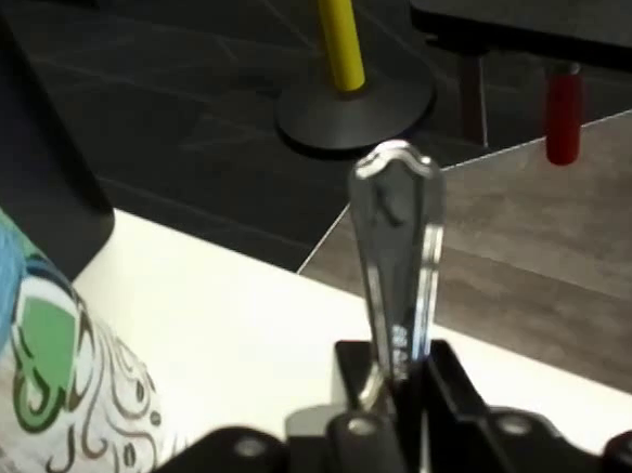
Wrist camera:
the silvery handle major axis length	5.0 cm
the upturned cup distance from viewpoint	20.7 cm
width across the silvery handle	1.6 cm
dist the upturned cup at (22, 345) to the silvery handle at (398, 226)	10.4 cm
